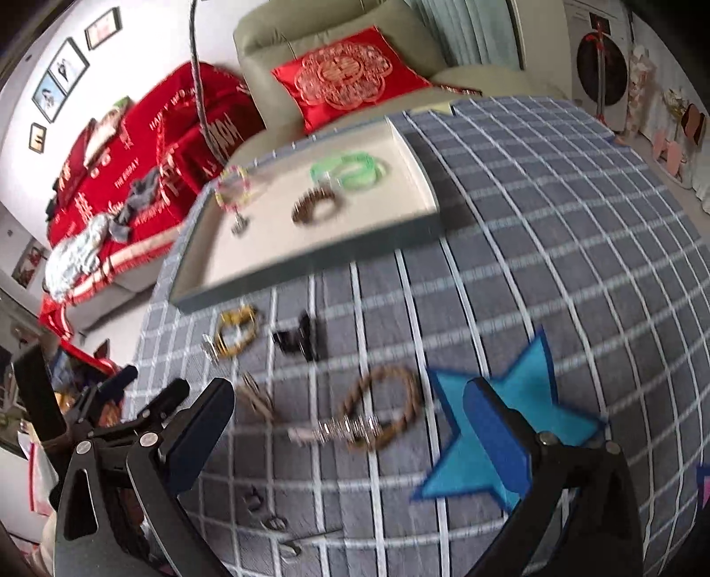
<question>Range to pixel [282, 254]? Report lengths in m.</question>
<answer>The depth is 0.270 m.</answer>
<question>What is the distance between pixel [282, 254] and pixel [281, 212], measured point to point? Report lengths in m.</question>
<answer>That's roughly 0.072 m.</answer>
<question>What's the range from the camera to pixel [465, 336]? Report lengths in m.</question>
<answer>Estimated at 0.170 m.</answer>
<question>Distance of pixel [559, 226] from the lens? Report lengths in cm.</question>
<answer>I'd say 17.9 cm.</answer>
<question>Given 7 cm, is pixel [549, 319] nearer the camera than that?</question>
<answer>no</answer>
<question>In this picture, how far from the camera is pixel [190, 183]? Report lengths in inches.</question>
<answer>Its depth is about 29.2 in.</answer>
